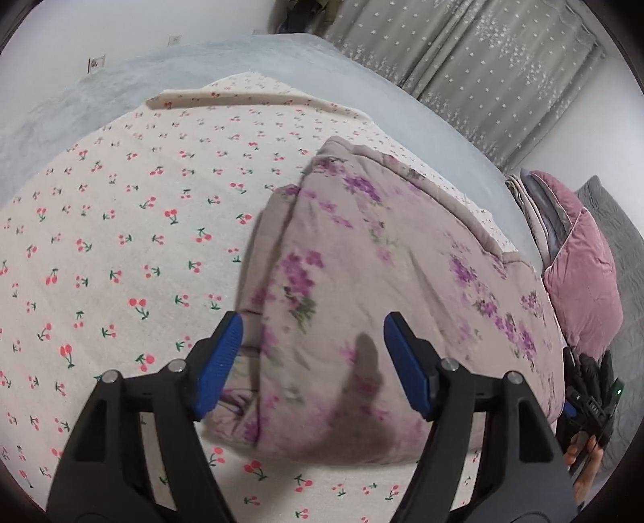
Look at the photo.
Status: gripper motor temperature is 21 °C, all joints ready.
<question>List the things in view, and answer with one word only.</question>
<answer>Bedding</answer>
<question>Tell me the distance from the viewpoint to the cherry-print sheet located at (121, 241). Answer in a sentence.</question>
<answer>From the viewpoint of this photo, the cherry-print sheet located at (121, 241) is 16 cm away.</answer>
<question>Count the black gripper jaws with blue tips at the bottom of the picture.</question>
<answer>Two jaws</answer>
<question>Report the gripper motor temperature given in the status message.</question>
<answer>The gripper motor temperature is 21 °C.</answer>
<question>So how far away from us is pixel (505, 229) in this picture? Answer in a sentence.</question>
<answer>Along the camera's viewing axis, pixel (505, 229) is 56 cm out.</answer>
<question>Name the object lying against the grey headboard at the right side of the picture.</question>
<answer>A pink pillow</answer>
